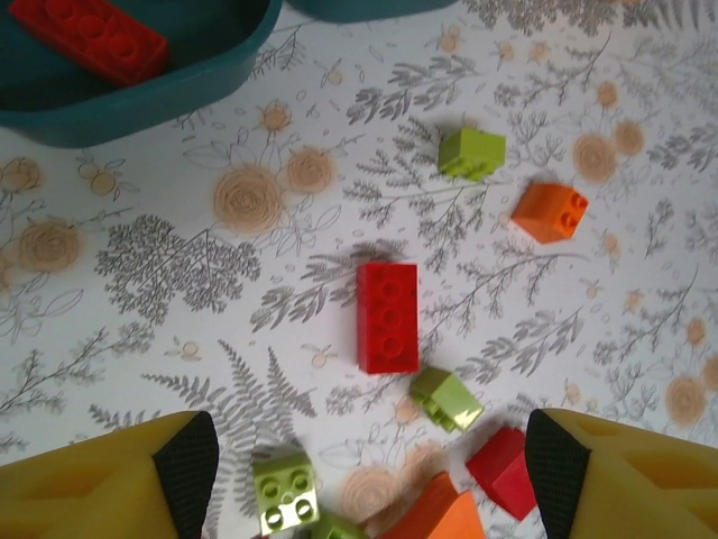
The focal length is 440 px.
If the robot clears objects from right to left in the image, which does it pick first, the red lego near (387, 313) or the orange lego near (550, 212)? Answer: the orange lego
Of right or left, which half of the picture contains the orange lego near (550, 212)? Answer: right
